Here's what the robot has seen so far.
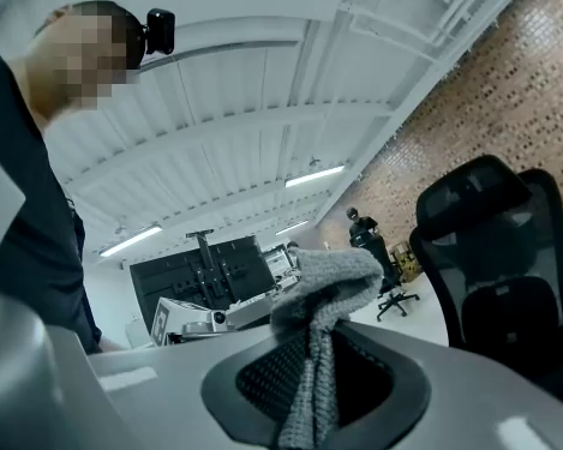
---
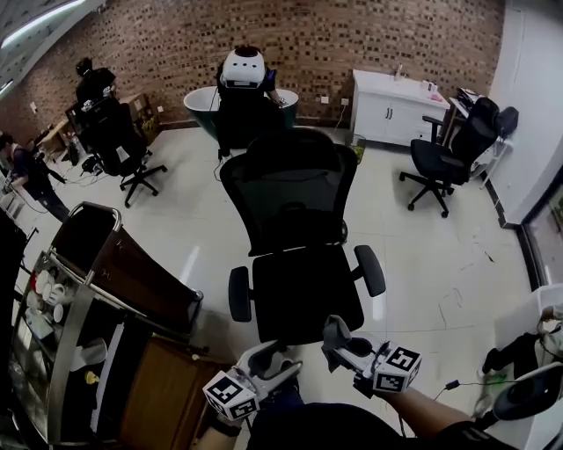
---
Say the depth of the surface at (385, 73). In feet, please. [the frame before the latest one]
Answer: 5.7
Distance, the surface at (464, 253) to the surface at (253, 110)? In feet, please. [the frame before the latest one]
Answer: 7.4
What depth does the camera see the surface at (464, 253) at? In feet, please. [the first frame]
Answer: 1.2
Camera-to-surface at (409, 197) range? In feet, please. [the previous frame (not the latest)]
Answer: 8.4
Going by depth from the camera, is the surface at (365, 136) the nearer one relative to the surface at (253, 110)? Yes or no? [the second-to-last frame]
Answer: No
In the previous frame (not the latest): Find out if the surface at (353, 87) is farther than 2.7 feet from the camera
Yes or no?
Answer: Yes
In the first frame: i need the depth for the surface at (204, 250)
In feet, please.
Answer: 5.1
